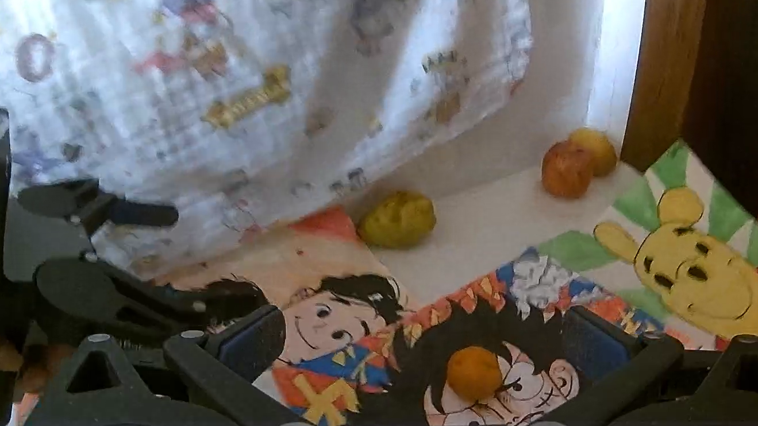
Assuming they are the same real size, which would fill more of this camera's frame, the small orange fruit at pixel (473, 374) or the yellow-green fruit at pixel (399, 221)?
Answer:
the small orange fruit
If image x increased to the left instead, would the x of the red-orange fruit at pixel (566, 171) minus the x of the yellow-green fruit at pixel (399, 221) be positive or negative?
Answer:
negative
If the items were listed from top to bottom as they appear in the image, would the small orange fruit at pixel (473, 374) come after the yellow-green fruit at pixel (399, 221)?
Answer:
yes
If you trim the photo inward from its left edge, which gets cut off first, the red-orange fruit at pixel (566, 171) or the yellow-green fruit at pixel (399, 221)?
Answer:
the yellow-green fruit
